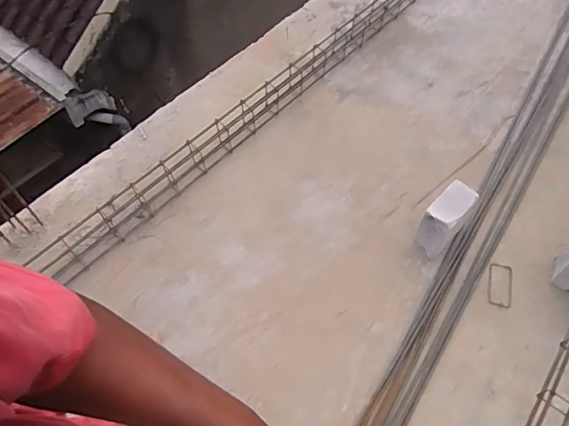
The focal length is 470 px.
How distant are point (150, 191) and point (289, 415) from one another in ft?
3.214

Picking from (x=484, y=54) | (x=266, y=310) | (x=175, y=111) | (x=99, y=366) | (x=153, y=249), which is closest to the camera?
(x=99, y=366)

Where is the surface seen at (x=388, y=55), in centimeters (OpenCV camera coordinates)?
(54.7, -82.8, 245.8)

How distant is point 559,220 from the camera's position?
1.878 meters

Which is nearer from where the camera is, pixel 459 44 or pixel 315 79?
pixel 315 79

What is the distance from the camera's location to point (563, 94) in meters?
2.325

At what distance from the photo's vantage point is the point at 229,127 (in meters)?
2.041

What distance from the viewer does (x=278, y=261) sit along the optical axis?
178.3 cm

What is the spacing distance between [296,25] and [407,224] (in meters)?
1.419

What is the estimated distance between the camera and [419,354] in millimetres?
1550

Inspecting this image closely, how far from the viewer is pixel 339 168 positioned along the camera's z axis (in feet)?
6.692

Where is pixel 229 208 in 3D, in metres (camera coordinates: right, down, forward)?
(-0.223, -0.018, 1.944)

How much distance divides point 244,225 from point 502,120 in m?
1.305

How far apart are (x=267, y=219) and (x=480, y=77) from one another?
139.4 cm

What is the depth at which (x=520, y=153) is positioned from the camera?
205.8 cm

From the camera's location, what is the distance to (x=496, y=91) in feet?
7.617

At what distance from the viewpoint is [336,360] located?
1551 mm

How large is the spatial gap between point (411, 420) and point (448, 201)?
2.361ft

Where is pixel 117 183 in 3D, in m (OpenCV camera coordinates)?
(-0.693, -0.121, 2.005)

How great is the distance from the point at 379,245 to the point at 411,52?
124.3 centimetres

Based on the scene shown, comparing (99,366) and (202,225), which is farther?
(202,225)

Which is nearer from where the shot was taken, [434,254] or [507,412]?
[507,412]

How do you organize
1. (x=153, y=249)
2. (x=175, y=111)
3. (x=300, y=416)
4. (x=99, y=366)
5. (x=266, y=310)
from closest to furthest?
(x=99, y=366), (x=300, y=416), (x=266, y=310), (x=153, y=249), (x=175, y=111)
